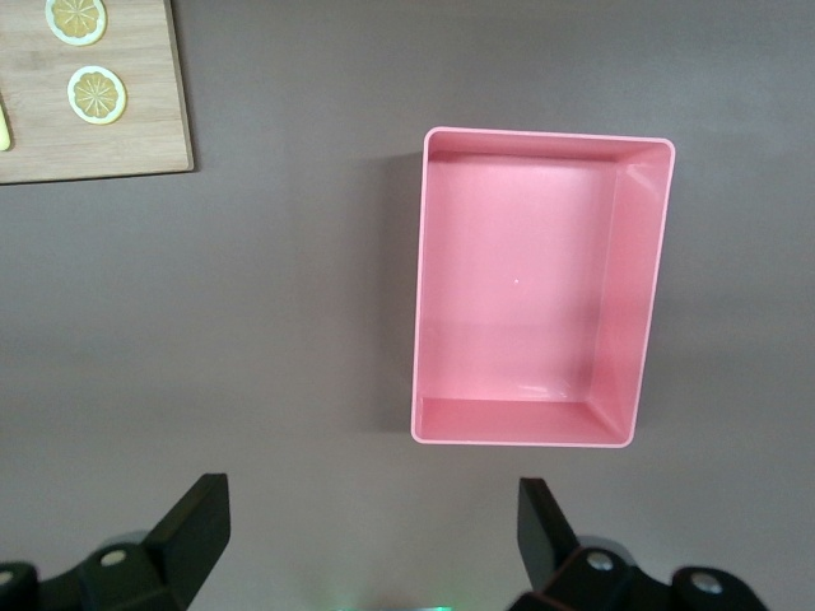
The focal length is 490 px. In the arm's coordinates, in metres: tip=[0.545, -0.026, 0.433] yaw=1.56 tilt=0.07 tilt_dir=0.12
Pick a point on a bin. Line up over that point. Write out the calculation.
Bin: pixel (642, 294)
Where the gripper would land: (394, 291)
Error right in the image ≈ 0.255 m
Error up in the image ≈ 0.005 m
Image right, in the arm's axes = (cos(yaw), sin(yaw)) = (cos(1.56), sin(1.56)) = (0.011, 1.000)
Image up, in the arm's axes = (-sin(yaw), cos(yaw)) = (-1.000, 0.011)
Move = error right * image right + error up * image up = 0.255 * (0.011, 1.000) + 0.005 * (-1.000, 0.011) = (-0.002, 0.255) m
Target = tip + move = (0.545, -0.026) + (-0.002, 0.255) = (0.543, 0.229) m
Length of the move = sqrt((-0.002)^2 + 0.255^2) = 0.255 m
Lined up to begin with (within 0.02 m)? 0.255 >= 0.02, so no
